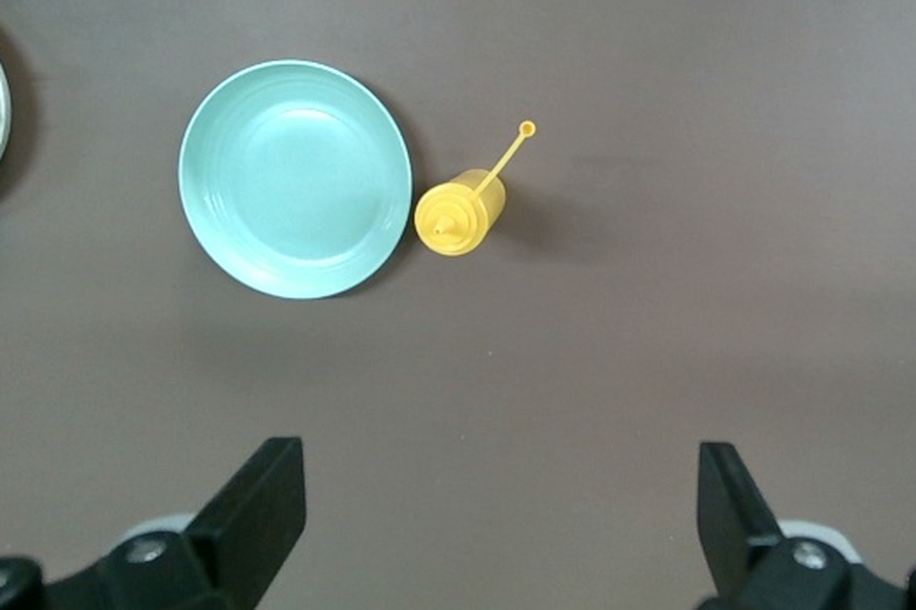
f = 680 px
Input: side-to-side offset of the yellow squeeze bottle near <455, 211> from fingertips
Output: 0.047 m left
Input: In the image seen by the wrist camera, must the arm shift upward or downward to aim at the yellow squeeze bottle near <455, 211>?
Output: Up
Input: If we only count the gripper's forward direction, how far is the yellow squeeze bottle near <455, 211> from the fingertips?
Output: 0.270 m
